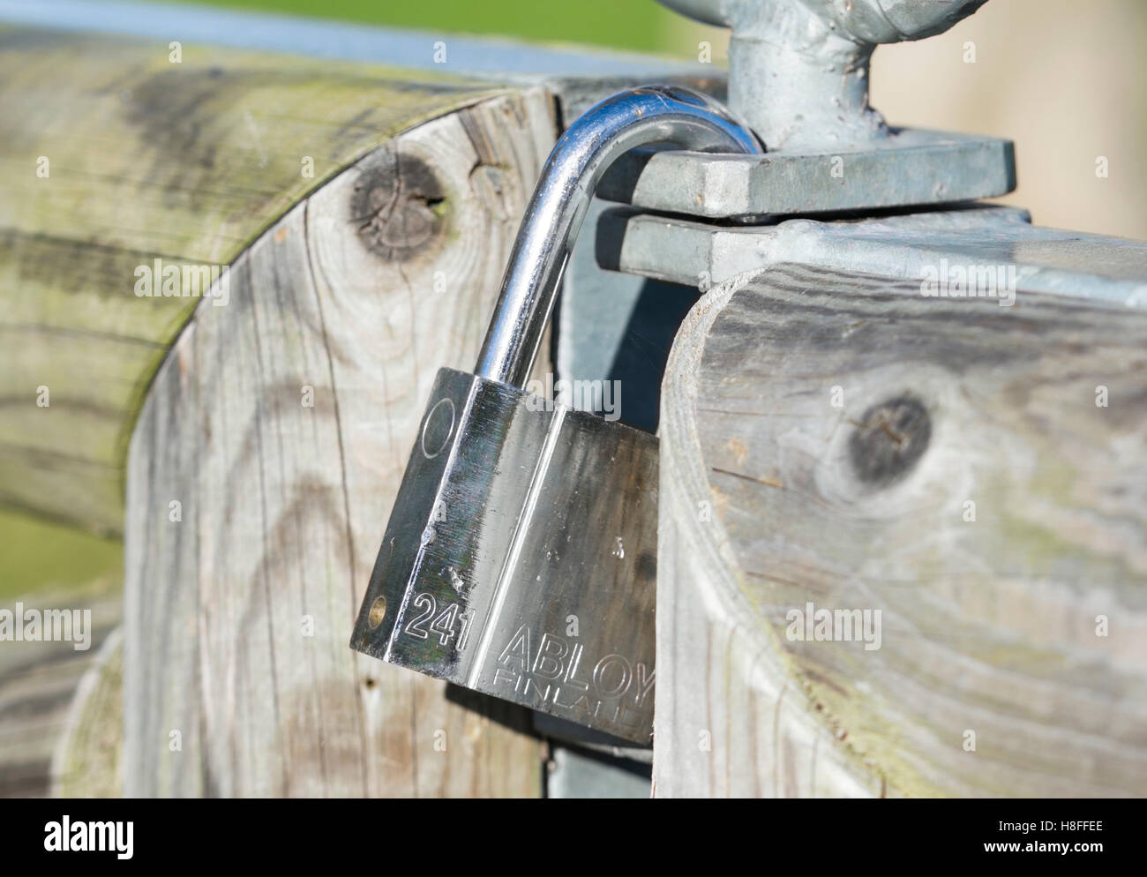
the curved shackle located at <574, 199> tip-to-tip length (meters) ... 0.056
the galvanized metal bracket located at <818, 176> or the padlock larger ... padlock
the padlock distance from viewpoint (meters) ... 0.312
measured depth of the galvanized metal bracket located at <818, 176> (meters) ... 0.322
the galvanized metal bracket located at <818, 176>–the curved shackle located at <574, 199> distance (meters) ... 0.040
